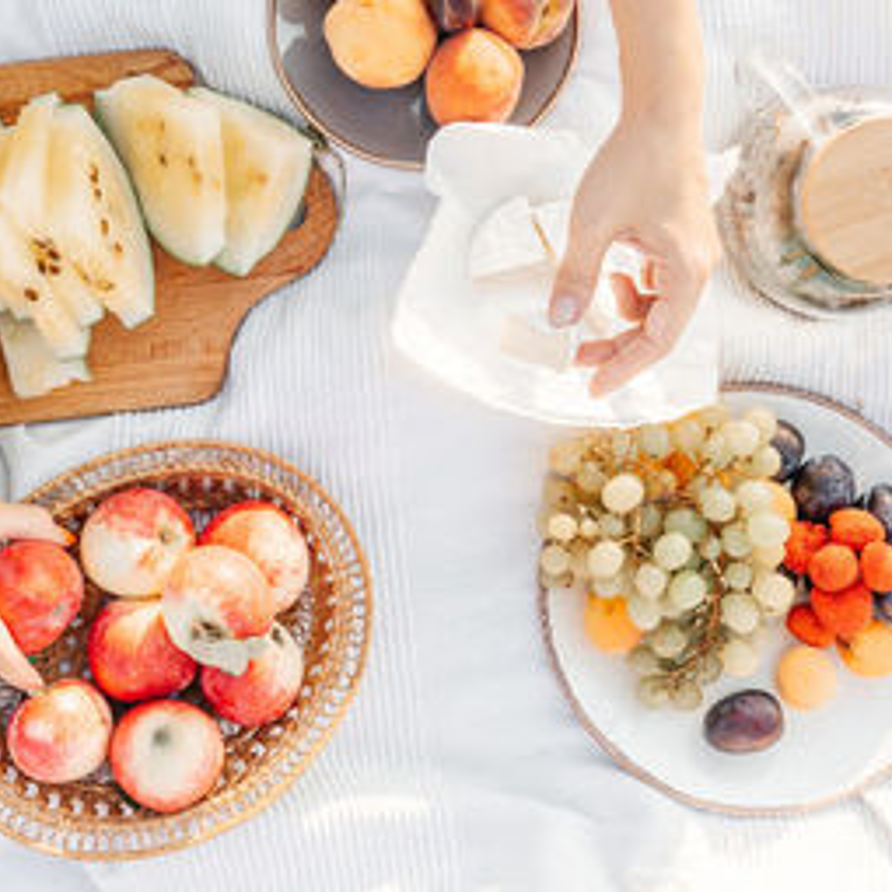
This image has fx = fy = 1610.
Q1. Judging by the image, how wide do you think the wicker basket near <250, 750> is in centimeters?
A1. Around 27.9 cm across.

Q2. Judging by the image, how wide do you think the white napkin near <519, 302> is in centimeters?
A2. Around 19.4 cm across.

